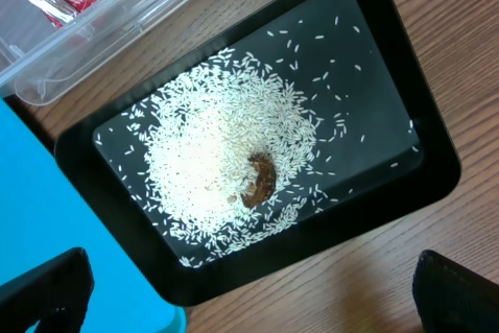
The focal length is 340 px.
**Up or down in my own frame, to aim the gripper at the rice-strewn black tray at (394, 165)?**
Down.

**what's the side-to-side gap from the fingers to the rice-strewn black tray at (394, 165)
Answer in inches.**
Right: 5 inches.

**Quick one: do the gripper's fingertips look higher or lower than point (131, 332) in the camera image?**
Higher.

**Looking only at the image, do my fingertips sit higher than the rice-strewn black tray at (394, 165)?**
No.

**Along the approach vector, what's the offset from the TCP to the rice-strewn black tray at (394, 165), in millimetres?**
186 millimetres.

